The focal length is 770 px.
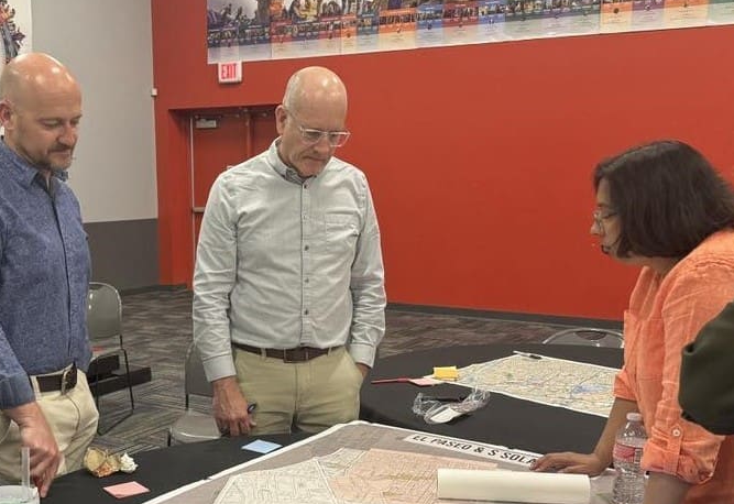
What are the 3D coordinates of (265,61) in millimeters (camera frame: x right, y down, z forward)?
(-962, -1824, 7425)

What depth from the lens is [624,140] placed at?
19.1 ft

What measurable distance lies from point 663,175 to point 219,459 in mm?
1072

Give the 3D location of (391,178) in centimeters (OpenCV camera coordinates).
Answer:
(22, -65, 688)

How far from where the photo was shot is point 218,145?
8029 millimetres

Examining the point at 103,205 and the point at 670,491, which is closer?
the point at 670,491

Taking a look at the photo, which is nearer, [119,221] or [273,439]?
[273,439]

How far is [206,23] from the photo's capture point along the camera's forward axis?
776 cm

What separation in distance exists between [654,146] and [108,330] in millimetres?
3194

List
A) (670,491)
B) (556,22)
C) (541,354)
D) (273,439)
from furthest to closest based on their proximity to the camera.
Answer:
1. (556,22)
2. (541,354)
3. (273,439)
4. (670,491)

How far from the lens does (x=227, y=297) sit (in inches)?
89.7

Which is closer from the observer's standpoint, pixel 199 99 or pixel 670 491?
pixel 670 491

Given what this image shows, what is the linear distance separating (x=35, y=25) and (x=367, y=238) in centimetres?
574

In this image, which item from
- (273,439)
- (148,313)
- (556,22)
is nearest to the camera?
(273,439)

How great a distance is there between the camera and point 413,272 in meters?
6.83

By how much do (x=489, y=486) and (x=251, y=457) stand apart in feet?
1.78

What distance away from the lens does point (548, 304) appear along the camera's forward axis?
6199 millimetres

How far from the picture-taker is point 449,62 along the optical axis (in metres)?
6.47

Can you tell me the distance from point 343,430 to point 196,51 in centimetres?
667

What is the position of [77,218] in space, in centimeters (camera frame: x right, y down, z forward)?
(-79, -9, 215)

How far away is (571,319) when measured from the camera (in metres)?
6.07

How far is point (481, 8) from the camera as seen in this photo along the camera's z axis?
6298 mm

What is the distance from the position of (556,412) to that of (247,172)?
1.12 meters
